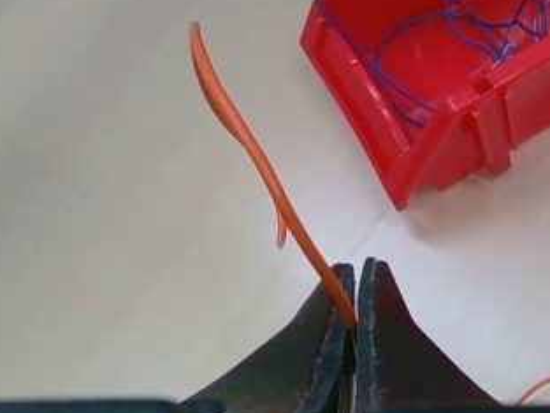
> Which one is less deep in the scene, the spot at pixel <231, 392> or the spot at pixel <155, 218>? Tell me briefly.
The spot at pixel <231, 392>.
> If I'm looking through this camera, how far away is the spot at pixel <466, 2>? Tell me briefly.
0.377m, roughly.
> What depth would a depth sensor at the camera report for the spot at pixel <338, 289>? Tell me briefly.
0.122m or so.
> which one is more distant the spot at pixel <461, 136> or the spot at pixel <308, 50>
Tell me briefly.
Probably the spot at pixel <308, 50>.
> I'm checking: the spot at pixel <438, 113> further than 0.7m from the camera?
No.
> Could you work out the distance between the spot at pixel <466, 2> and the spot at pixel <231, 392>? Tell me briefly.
~0.344m
